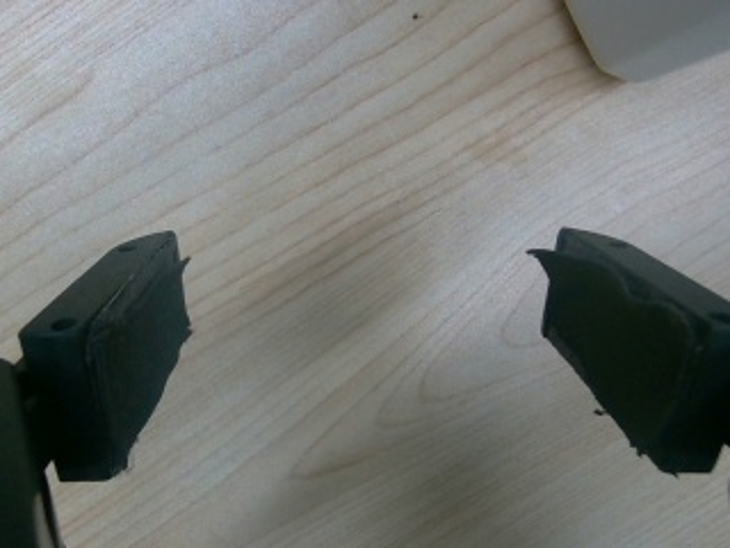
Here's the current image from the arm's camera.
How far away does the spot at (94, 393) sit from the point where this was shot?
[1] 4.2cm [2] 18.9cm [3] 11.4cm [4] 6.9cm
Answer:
4
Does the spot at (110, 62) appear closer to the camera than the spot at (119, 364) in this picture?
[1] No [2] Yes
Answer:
1
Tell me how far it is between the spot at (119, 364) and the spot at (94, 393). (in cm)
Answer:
0.7cm
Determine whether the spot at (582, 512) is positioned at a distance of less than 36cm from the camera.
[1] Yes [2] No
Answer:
1
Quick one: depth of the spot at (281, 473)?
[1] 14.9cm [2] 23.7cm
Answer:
1
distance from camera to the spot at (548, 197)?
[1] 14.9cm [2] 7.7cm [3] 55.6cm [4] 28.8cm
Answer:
1
